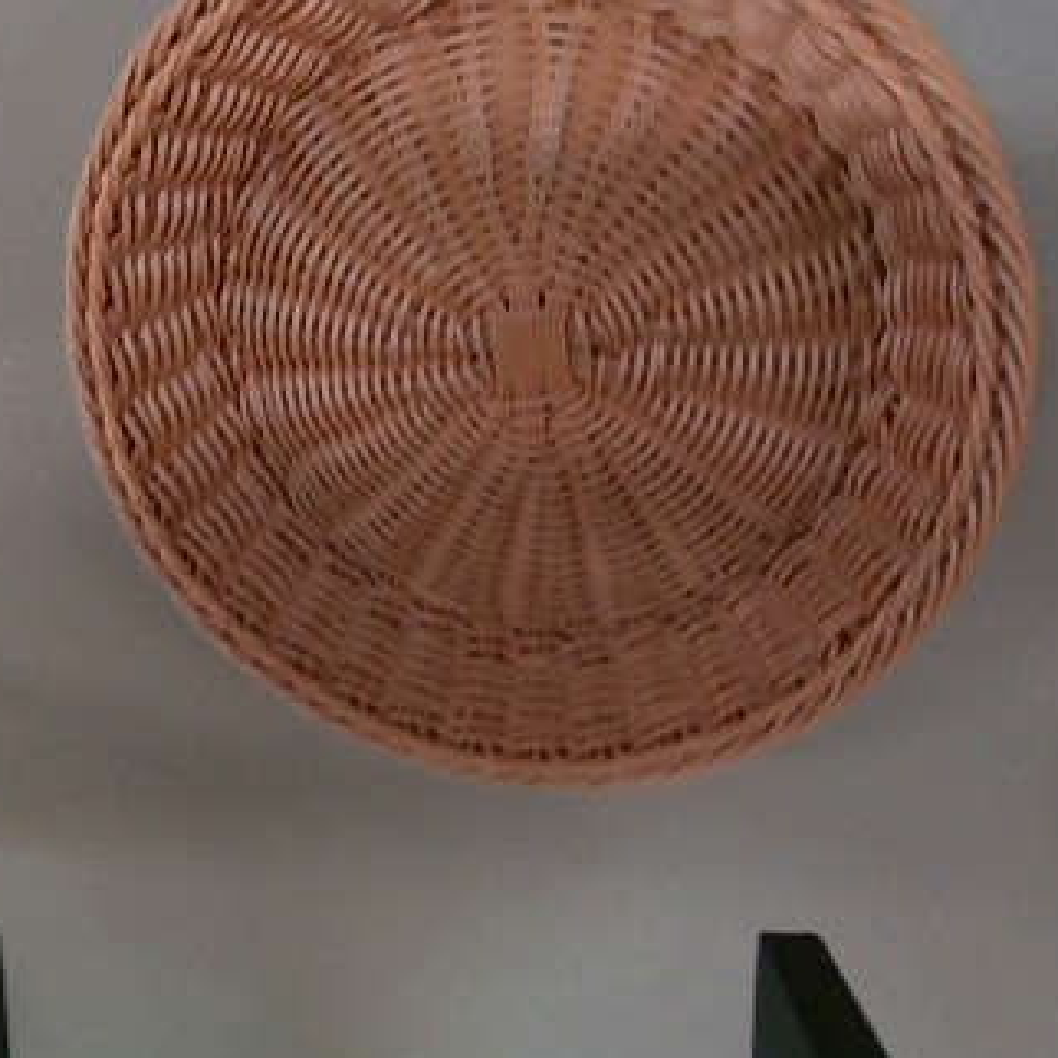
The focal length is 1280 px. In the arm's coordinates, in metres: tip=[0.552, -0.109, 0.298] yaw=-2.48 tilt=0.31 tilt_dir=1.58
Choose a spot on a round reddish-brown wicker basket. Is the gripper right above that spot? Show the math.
Round reddish-brown wicker basket: pixel (553, 274)
Spot straight below the gripper: (608, 357)
Offset right in the image ≈ -0.018 m
Offset up in the image ≈ 0.027 m
Image right, in the arm's axes = (cos(yaw), sin(yaw)) = (cos(-2.48), sin(-2.48)) = (-0.789, -0.614)
Image up, in the arm's axes = (-sin(yaw), cos(yaw)) = (0.614, -0.789)
Move = offset right * image right + offset up * image up = -0.018 * (-0.789, -0.614) + 0.027 * (0.614, -0.789) = (0.031, -0.010) m
Goal = tip + move = (0.552, -0.109) + (0.031, -0.010) = (0.583, -0.119) m
Distance to move = sqrt(0.031^2 + (-0.010)^2) = 0.033 m
Lined up (within 0.02 m)? 0.033 >= 0.02, so no
